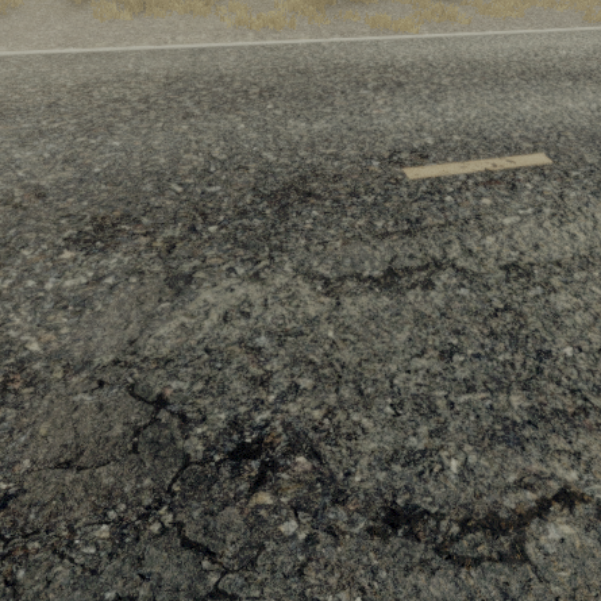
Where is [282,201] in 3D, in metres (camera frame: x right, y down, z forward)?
(-0.15, -0.77, 3.60)

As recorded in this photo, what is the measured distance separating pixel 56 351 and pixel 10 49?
5.60 metres

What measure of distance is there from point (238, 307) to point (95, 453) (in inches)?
47.1

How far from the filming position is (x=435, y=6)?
8.52 m

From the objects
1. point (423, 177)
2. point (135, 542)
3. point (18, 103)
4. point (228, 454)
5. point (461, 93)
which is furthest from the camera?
point (461, 93)

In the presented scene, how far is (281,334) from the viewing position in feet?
8.77

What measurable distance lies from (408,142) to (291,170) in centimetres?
130

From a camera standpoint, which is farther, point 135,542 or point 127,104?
point 127,104

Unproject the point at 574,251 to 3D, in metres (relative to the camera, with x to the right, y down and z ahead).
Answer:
(2.10, -0.35, 3.45)

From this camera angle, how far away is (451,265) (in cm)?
323

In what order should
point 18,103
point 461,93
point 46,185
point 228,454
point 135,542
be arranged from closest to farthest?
point 135,542 → point 228,454 → point 46,185 → point 18,103 → point 461,93

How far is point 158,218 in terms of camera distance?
3.34 m

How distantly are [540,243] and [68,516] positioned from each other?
3638 mm

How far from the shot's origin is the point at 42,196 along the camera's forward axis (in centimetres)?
343

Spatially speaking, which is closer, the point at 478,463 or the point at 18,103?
the point at 478,463

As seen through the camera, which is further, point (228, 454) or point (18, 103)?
point (18, 103)

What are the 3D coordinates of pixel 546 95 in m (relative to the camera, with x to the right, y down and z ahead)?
(2.86, -2.36, 5.46)

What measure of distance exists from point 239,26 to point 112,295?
6119 mm

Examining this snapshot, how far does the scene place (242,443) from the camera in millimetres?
2179

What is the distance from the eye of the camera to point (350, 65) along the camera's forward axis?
19.1ft

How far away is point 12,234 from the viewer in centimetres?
310

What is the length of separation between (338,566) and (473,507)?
0.75 meters

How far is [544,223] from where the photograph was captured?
367 centimetres
